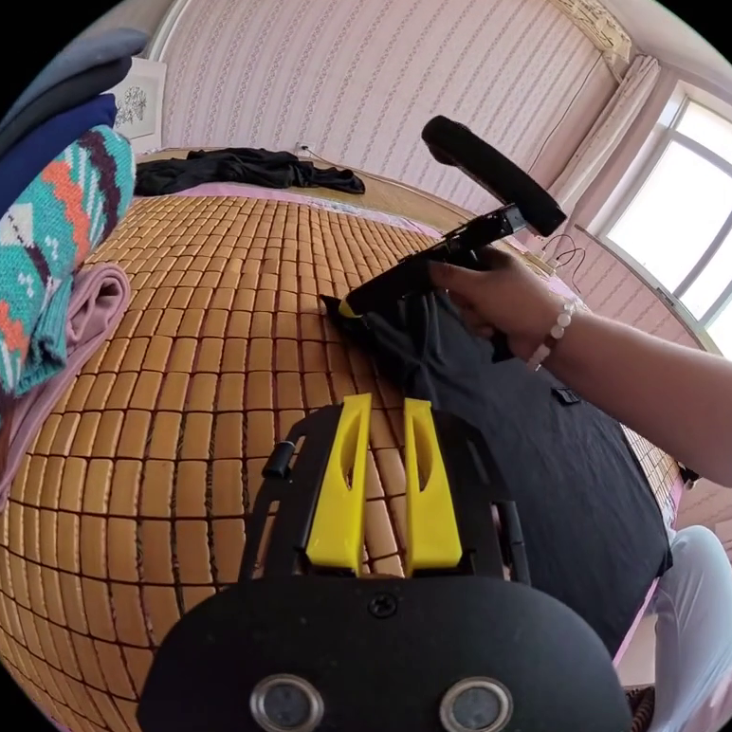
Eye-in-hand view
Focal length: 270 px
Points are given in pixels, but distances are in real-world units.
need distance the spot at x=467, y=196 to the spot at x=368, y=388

203.3 centimeters

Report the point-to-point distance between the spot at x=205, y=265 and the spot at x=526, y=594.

41.1 centimeters

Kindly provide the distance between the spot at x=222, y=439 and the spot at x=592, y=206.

252.2 centimeters

